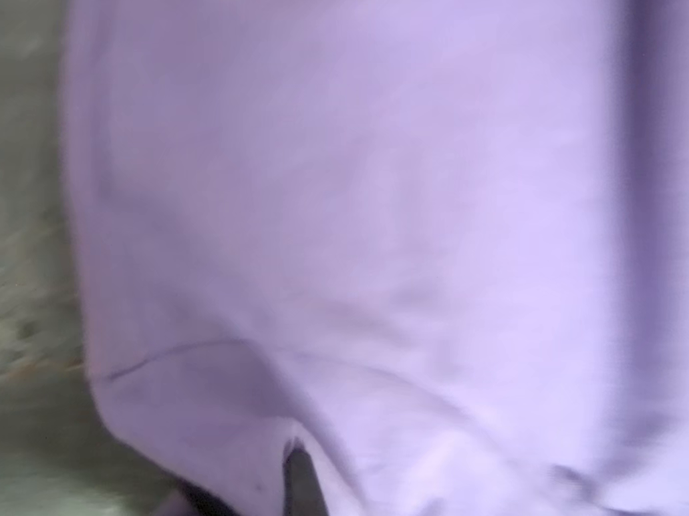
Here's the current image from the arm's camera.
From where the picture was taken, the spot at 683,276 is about 137 mm away.
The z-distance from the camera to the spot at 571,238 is 125 mm.
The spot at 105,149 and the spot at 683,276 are 150 mm apart.
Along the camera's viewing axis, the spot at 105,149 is 81 mm out.
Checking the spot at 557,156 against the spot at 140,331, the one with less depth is the spot at 140,331.
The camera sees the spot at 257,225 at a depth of 96 mm.
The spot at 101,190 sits 83 mm from the camera.
